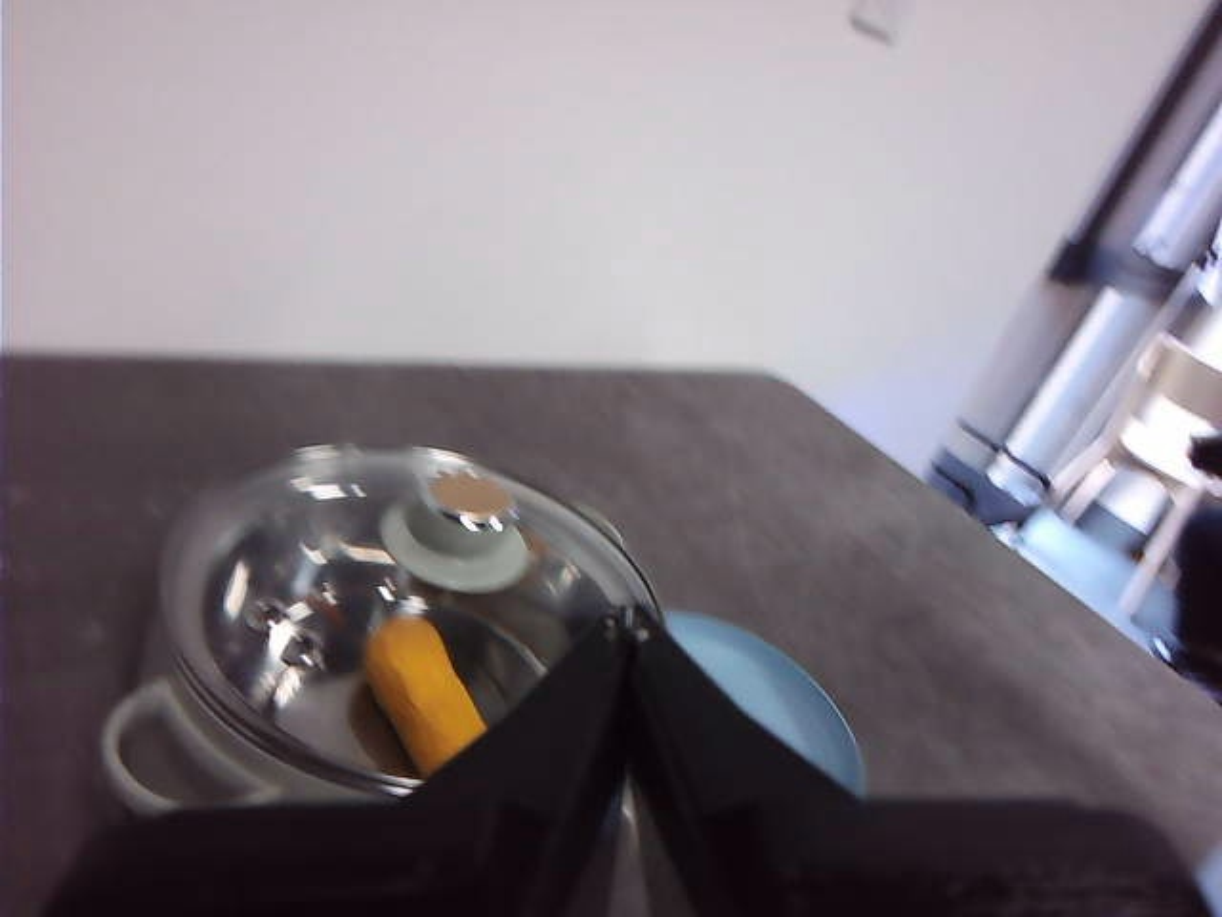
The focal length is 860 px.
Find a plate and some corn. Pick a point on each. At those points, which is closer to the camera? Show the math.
Plate: at (760, 679), depth ≈ 65.5 cm
Corn: at (413, 679), depth ≈ 42.6 cm
Compare the depths: 42.6 < 65.5
Closer to the camera: corn
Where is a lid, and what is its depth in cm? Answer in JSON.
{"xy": [291, 562], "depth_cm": 45.2}
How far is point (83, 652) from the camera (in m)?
0.491
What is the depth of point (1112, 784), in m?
0.707
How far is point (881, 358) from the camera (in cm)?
146.0
